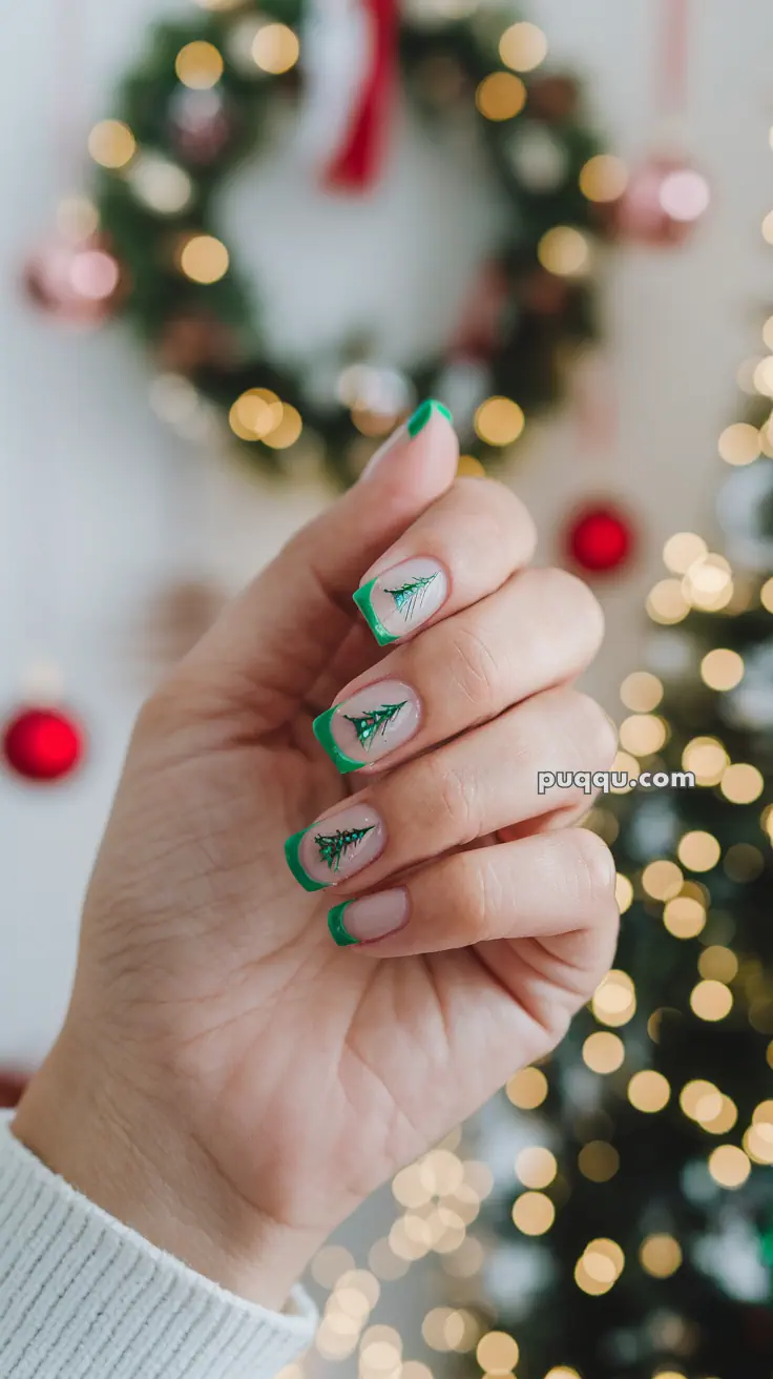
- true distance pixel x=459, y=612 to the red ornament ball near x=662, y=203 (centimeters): 54.6
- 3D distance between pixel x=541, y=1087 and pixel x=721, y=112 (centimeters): 63.3
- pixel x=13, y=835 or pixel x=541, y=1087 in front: pixel x=541, y=1087
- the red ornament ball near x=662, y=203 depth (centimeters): 85.1
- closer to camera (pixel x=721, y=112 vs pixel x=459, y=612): pixel x=459, y=612
